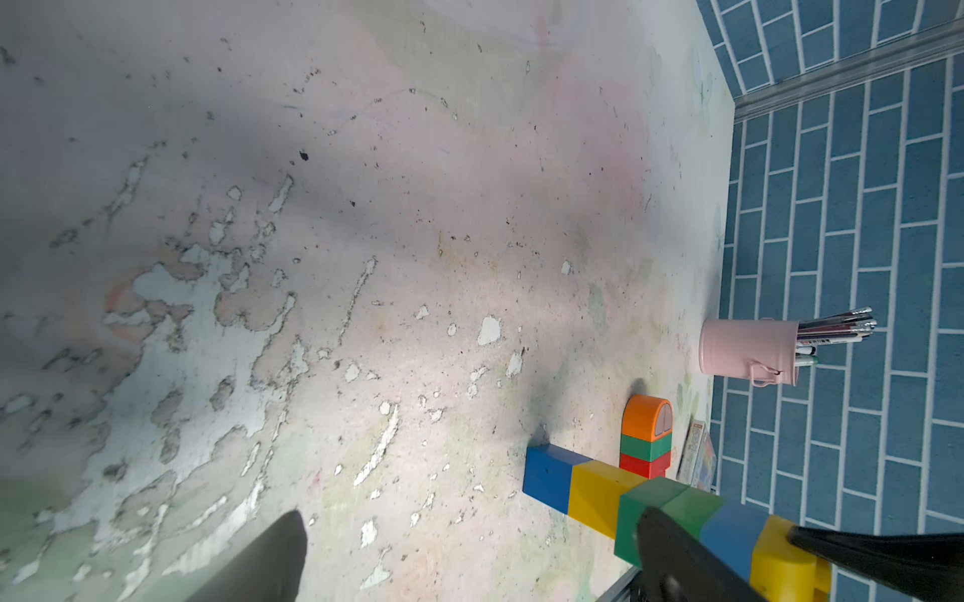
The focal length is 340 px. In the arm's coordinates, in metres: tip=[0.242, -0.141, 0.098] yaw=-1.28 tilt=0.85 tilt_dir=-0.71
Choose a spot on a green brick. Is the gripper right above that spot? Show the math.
Green brick: at (637, 448)
Going straight down, the gripper lands at: (341, 430)
Gap right in the image ≈ 0.303 m
Gap up in the image ≈ -0.089 m
Image right, in the arm's axes = (cos(yaw), sin(yaw)) = (cos(-1.28), sin(-1.28)) = (0.287, -0.958)
Image up, in the arm's axes = (-sin(yaw), cos(yaw)) = (0.958, 0.287)
Move = gap right × image right + gap up × image up = 0.303 × (0.287, -0.958) + (-0.089) × (0.958, 0.287) = (0.002, -0.316) m
Goal = tip + move = (0.242, -0.141) + (0.002, -0.316) = (0.244, -0.457) m
Length of the move = √(0.002² + (-0.316)²) = 0.316 m
Lined up (within 0.02 m)? 0.316 ≥ 0.02, so no
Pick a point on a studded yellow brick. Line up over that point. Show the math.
Studded yellow brick: at (600, 481)
Going straight down, the gripper lands at: (341, 430)
Gap right in the image ≈ 0.142 m
Gap up in the image ≈ -0.053 m
Image right, in the arm's axes = (cos(yaw), sin(yaw)) = (cos(-1.28), sin(-1.28)) = (0.287, -0.958)
Image up, in the arm's axes = (-sin(yaw), cos(yaw)) = (0.958, 0.287)
Move = gap right × image right + gap up × image up = 0.142 × (0.287, -0.958) + (-0.053) × (0.958, 0.287) = (-0.010, -0.151) m
Goal = tip + move = (0.242, -0.141) + (-0.010, -0.151) = (0.232, -0.292) m
Length of the move = √((-0.010)² + (-0.151)²) = 0.151 m
Lined up before moving (within 0.02 m)? 0.151 ≥ 0.02, so no
